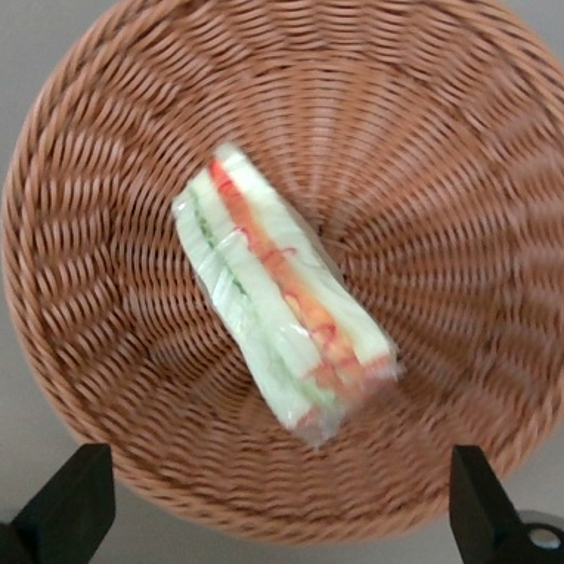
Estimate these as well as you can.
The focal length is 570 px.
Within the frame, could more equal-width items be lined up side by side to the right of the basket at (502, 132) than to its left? no
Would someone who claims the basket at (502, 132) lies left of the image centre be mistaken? yes
